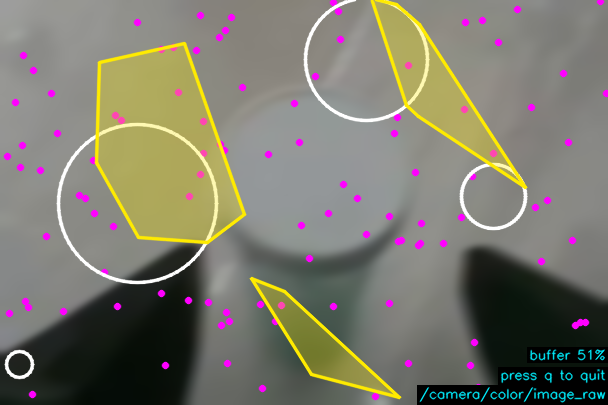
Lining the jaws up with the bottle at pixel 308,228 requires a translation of 0 in left and 1 in up.
